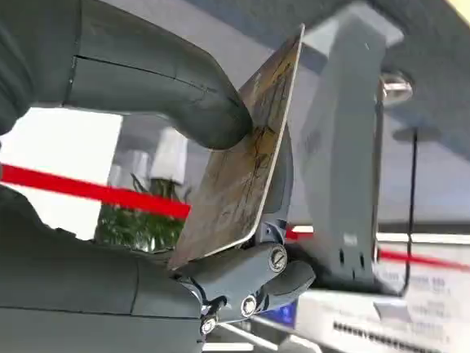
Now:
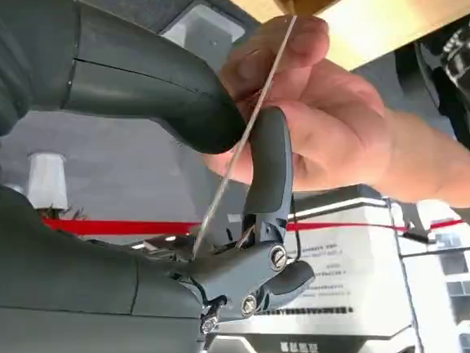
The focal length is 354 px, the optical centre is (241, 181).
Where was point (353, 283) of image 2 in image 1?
[455, 329]
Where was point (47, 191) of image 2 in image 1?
[170, 164]
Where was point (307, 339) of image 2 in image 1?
out of view
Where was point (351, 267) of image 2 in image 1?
[457, 311]
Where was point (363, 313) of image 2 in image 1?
out of view
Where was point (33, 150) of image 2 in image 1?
[166, 125]
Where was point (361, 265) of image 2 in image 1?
out of view
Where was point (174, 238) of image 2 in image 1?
hidden
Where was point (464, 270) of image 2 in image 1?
out of view
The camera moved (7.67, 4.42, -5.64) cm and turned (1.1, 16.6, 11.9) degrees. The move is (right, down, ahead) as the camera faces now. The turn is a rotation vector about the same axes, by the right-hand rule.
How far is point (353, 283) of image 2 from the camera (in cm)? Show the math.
Same point in image 1: (455, 329)
Lens distortion: small
Without the rotation = (455, 329) rotated by (-1.1, -16.6, -11.9) degrees = (357, 286)
Shift in x = 357 - 353 = 4 px, too small to triangulate
Estimated depth ~ 545.6 cm
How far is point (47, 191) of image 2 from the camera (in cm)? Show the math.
Same point in image 1: (170, 164)
Lens distortion: small
Without the rotation = (170, 164) rotated by (-1.1, -16.6, -11.9) degrees = (53, 197)
Shift in x = 53 - 47 = 6 px, too small to triangulate
Estimated depth ~ 267.6 cm
